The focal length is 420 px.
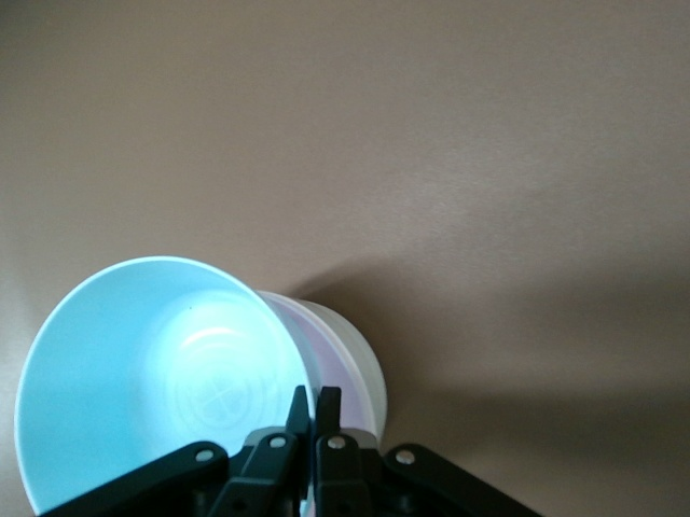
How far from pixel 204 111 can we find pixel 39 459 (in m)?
0.204

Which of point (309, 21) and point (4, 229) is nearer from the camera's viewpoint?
point (309, 21)

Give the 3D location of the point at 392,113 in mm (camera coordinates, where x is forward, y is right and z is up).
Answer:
(212, 23, 75)

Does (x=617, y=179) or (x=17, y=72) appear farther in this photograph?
(x=17, y=72)

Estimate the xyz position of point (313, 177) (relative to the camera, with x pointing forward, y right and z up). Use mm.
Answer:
(232, -19, 46)

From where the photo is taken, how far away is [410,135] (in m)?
0.208

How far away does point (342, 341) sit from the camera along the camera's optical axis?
181 mm

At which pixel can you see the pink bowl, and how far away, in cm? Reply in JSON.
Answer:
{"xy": [336, 375], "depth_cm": 17.6}

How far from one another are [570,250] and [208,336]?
163 millimetres

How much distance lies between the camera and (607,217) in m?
0.173

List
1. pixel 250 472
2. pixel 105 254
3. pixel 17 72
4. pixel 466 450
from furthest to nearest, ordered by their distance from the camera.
pixel 17 72 → pixel 105 254 → pixel 466 450 → pixel 250 472

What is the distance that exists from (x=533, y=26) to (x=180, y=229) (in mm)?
229

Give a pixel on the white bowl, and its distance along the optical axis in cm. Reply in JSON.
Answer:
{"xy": [323, 318], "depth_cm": 18.9}

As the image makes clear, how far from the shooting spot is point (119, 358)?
0.178 meters

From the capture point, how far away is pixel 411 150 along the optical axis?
20.8 centimetres

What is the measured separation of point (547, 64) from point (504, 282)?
0.323ft

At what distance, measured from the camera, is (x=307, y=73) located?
0.763ft

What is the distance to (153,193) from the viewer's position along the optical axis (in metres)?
0.285

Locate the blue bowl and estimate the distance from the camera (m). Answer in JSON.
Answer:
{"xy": [151, 377], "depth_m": 0.186}

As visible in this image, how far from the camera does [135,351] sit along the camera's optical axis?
0.597 ft
